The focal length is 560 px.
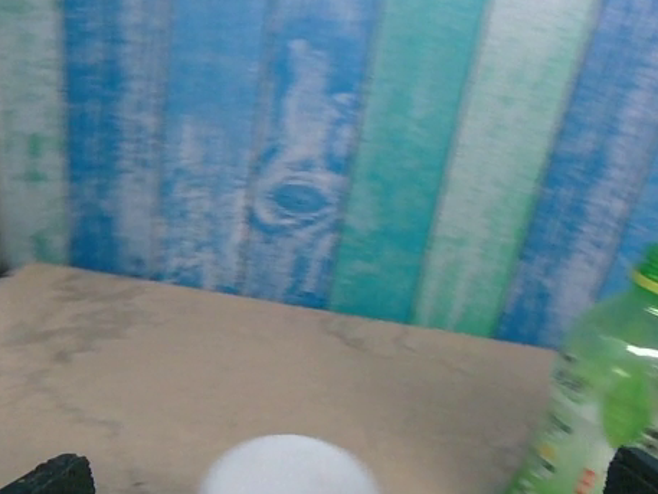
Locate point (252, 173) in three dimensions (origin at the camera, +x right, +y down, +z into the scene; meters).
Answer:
(-0.077, -0.073, 0.577)

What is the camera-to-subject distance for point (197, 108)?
559mm

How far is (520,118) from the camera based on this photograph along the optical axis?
542 millimetres

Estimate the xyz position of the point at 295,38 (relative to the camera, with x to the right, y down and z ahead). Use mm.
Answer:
(-30, -191, 531)

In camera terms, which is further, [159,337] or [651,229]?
[651,229]

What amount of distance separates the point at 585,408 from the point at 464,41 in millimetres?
370

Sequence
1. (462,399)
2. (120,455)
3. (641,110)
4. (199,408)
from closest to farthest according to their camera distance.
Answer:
(120,455) < (199,408) < (462,399) < (641,110)

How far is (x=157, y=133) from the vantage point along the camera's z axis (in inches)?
22.38

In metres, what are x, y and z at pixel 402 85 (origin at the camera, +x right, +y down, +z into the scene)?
(0.069, -0.151, 0.540)

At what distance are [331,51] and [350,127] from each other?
0.071 metres

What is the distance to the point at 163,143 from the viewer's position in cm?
57.1

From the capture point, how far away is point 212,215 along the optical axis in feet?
1.950

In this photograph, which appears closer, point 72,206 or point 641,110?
point 641,110

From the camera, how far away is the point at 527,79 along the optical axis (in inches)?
20.87

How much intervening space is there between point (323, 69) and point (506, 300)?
306 mm

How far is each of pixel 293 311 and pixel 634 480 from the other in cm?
51.4

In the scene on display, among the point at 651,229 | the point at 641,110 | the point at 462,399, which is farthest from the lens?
the point at 651,229

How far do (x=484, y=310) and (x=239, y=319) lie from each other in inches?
10.42

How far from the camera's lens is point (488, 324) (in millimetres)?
616

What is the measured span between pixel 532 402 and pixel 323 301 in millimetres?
240

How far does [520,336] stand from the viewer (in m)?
0.619

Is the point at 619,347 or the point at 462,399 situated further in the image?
the point at 462,399

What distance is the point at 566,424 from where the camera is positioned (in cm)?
27.7
